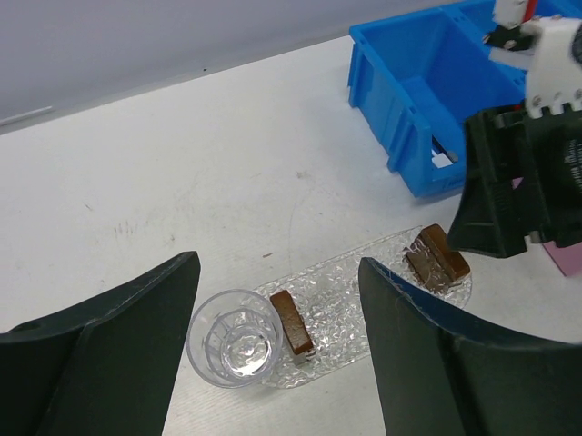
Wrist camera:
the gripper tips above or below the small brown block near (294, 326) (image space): Above.
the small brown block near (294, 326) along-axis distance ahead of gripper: 4.8 cm.
